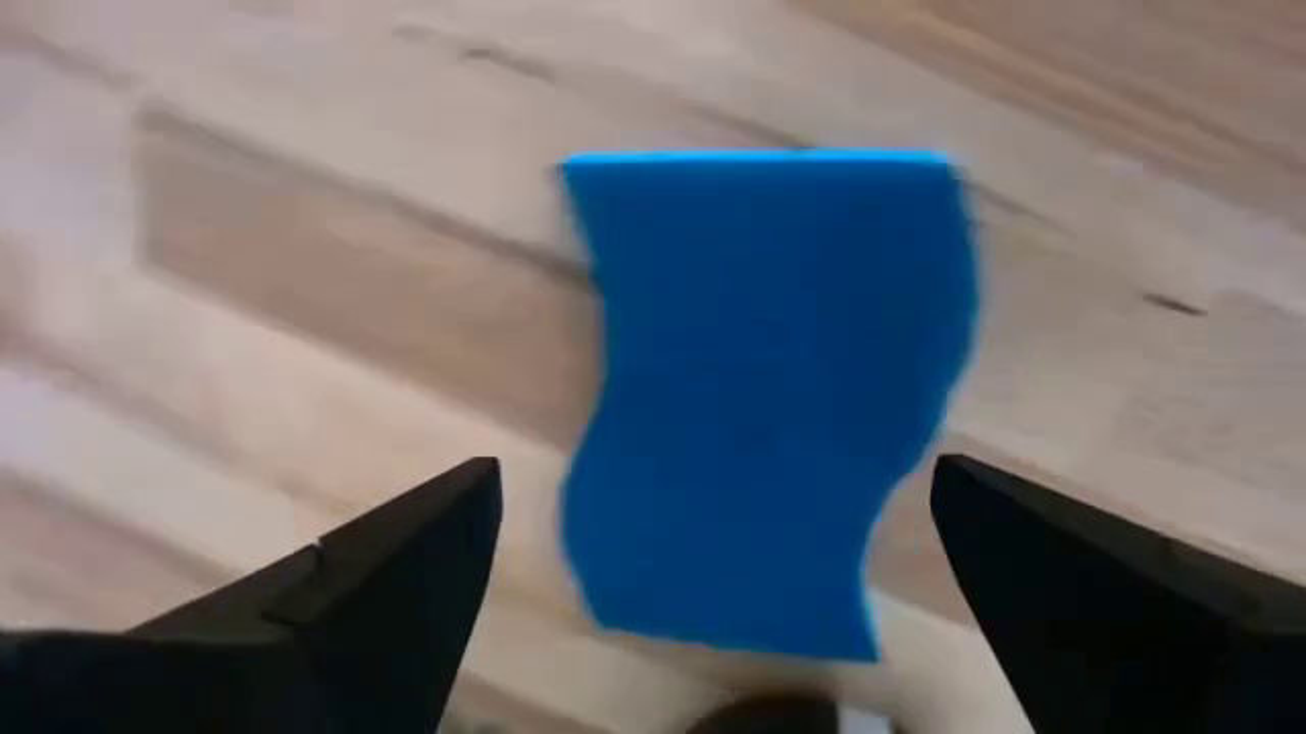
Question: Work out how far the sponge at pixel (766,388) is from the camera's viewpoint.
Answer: 13.2cm from the camera.

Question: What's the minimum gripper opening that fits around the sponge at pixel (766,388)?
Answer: Close to 7.1cm.

